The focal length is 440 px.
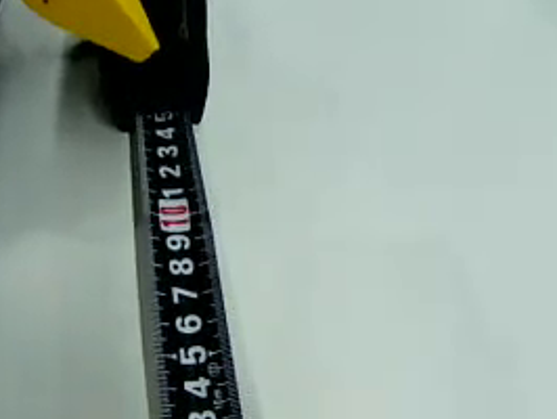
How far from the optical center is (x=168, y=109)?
176mm

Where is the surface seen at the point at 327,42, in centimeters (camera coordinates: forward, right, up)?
(23.1, 2.9, 9.1)

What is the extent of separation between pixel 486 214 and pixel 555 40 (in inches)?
8.44

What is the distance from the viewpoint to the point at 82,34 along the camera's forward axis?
0.430 ft

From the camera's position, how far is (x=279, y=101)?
0.664 ft

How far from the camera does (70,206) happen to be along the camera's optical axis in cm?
16.1

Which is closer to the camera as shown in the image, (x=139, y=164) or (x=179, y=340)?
(x=179, y=340)

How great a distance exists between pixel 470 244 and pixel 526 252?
31 millimetres

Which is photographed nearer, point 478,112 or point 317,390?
point 317,390

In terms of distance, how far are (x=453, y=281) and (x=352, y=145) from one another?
0.072 metres

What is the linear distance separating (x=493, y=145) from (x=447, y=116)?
28 millimetres

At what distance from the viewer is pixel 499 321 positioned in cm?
15.7

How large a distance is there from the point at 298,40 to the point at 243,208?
0.112 metres

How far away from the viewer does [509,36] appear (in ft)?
0.888

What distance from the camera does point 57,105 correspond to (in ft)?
0.618

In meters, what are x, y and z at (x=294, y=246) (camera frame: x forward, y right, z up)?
(0.163, 0.006, -0.013)

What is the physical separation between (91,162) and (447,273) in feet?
0.496

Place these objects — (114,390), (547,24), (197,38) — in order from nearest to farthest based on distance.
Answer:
1. (114,390)
2. (197,38)
3. (547,24)

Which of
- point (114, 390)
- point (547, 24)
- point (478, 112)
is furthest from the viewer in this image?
point (547, 24)

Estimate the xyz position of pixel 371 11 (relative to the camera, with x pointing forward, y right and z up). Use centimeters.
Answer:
(25.6, 6.2, 12.3)

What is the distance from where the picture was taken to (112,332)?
5.42 inches

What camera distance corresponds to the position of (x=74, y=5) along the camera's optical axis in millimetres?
123

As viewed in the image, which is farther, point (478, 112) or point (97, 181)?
point (478, 112)
